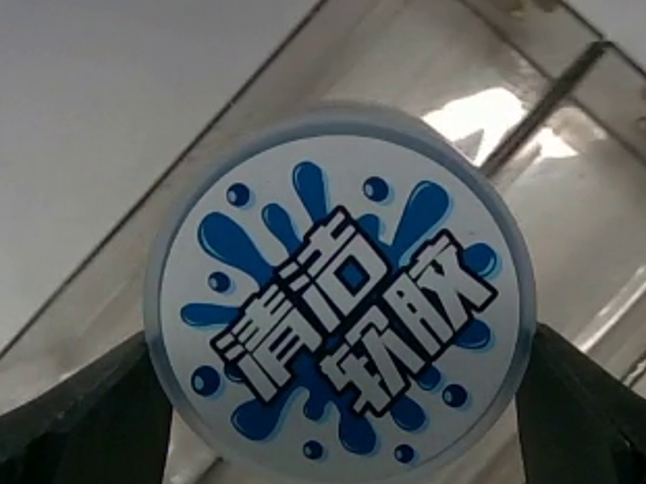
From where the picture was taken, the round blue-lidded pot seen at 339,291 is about 0.133 meters away.
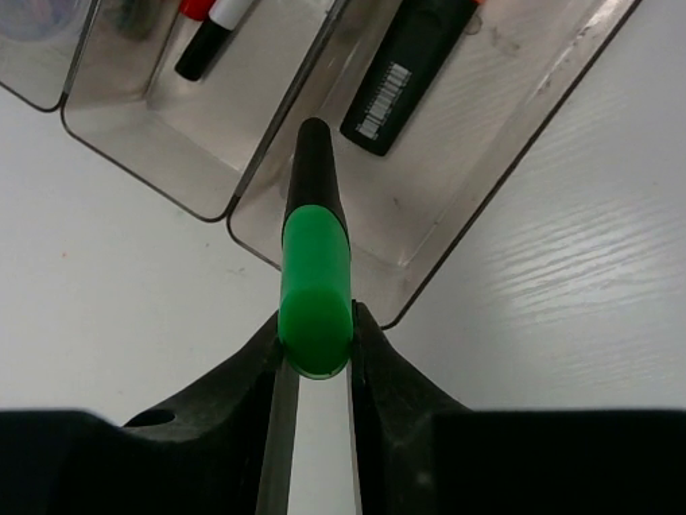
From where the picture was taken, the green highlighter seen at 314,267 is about 0.118 meters away.
